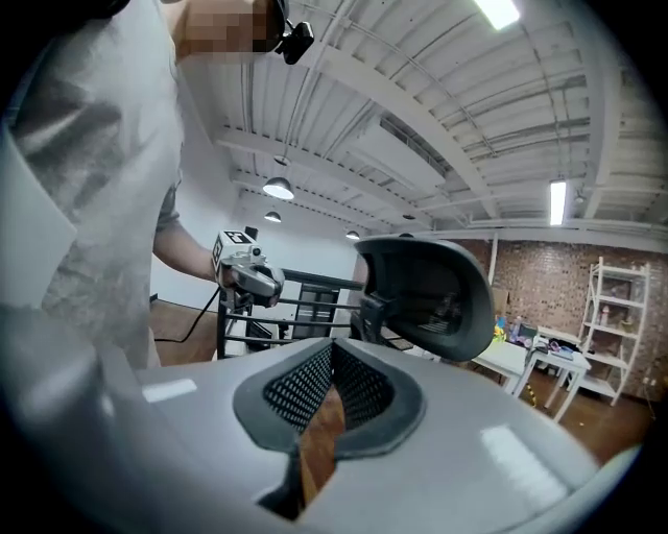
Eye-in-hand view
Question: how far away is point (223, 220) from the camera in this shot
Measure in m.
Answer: 4.216 m.

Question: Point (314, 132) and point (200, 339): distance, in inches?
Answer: 140.0 in.

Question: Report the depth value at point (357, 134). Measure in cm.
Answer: 194.6 cm.

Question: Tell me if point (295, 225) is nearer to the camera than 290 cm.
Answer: No.

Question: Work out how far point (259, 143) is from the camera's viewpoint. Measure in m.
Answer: 2.255 m.

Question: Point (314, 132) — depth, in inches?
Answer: 81.7 in.

